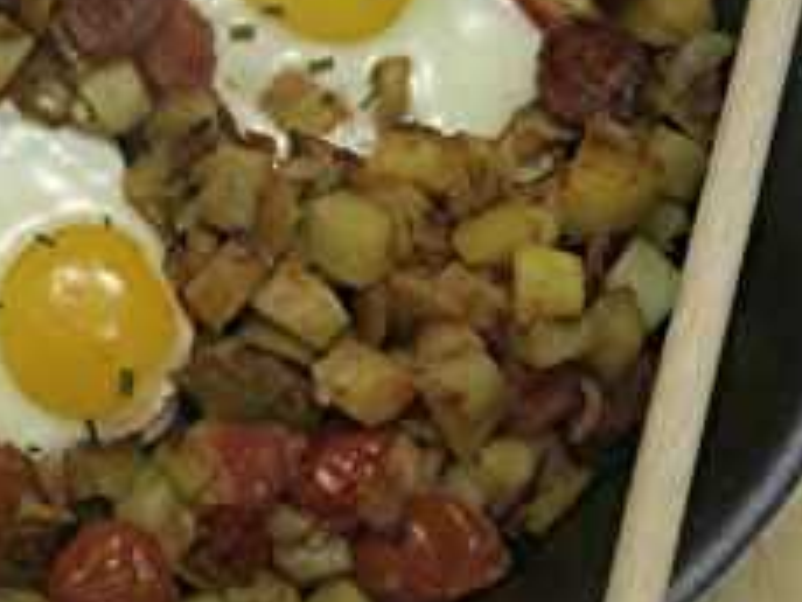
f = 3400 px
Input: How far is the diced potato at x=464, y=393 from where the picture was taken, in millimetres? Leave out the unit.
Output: 683
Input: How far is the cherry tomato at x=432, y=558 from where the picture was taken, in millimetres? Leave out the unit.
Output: 678
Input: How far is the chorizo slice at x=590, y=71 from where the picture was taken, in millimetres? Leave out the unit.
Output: 715
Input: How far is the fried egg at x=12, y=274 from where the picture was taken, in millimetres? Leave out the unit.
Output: 704
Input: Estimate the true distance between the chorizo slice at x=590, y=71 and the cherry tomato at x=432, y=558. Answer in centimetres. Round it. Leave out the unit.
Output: 11
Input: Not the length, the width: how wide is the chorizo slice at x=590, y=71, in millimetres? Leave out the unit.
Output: 22
